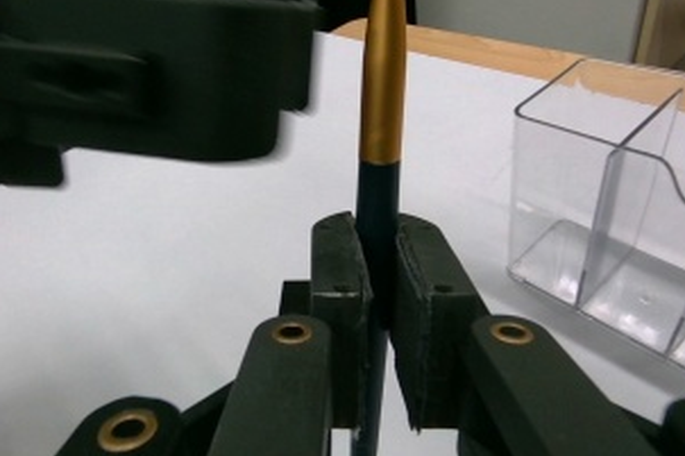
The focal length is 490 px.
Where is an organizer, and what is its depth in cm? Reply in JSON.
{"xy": [661, 212], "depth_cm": 17.9}
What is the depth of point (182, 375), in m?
0.26
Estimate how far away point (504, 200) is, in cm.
31.5
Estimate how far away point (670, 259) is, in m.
0.19
